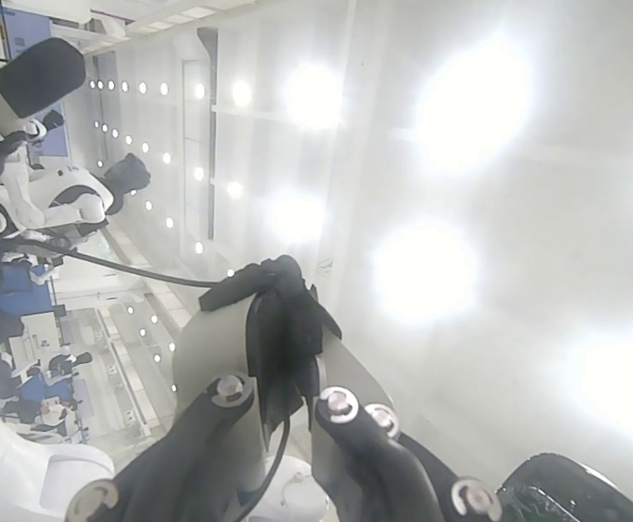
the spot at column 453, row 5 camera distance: 432 centimeters
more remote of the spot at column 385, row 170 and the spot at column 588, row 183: The spot at column 385, row 170
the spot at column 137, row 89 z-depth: 709 centimeters
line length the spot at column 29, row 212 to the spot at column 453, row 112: 400 centimeters
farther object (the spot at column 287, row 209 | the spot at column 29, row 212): The spot at column 287, row 209
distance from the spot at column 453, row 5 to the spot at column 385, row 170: 167 centimeters
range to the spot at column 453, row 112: 433 centimeters
